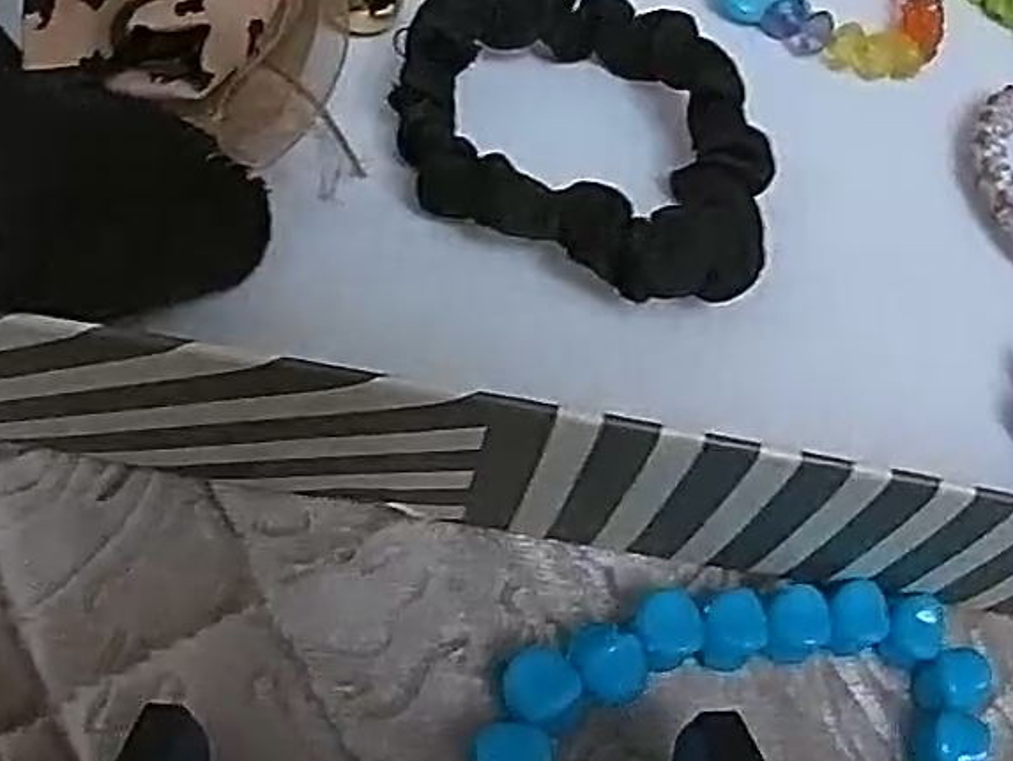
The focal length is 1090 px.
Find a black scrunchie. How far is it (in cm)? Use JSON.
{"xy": [699, 243], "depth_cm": 15.6}
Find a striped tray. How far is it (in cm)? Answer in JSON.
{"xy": [179, 402], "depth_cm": 12.1}
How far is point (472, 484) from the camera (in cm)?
12.9
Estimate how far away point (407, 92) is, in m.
0.164
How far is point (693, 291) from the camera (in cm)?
15.7
